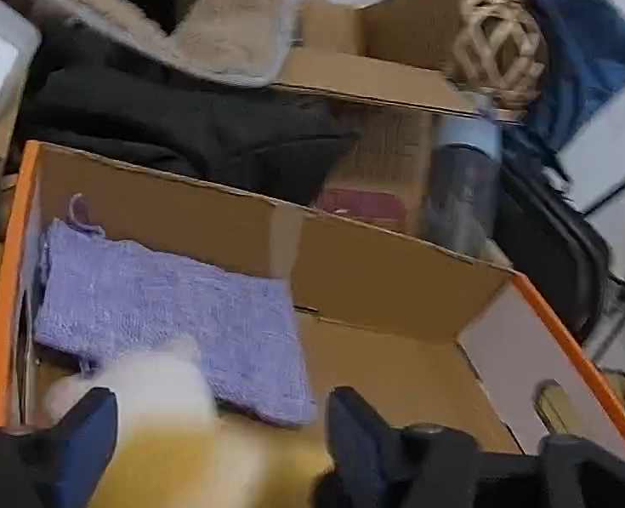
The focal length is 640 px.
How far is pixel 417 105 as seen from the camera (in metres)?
0.461

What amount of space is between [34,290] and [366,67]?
348mm

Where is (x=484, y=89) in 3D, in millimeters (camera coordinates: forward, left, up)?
(815, -235, 217)

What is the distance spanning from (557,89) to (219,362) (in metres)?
0.705

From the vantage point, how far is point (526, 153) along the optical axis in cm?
83.7

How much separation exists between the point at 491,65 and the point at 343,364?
1.898 feet

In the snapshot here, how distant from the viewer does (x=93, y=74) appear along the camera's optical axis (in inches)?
14.60

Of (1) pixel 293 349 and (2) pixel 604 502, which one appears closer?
(2) pixel 604 502

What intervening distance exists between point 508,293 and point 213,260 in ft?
0.679

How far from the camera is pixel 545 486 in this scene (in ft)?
0.281

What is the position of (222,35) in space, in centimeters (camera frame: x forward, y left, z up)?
(45.2, 6.5, 16.3)

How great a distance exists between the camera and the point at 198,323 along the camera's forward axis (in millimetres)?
282

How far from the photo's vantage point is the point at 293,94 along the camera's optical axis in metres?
0.428

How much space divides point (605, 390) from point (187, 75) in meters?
0.321

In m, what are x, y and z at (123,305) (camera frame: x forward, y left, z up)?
(0.262, 0.080, -0.022)

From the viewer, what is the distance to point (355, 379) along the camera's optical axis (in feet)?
1.171

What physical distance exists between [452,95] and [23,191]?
14.35 inches

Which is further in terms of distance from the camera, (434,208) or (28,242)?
(434,208)

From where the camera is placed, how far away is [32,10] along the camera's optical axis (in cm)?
39.9

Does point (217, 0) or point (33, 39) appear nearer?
point (33, 39)

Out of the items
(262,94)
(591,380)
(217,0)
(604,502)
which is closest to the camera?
(604,502)

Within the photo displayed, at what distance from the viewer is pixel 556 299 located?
1.687 feet

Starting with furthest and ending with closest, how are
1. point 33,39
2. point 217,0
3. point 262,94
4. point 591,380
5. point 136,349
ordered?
1. point 217,0
2. point 262,94
3. point 591,380
4. point 33,39
5. point 136,349
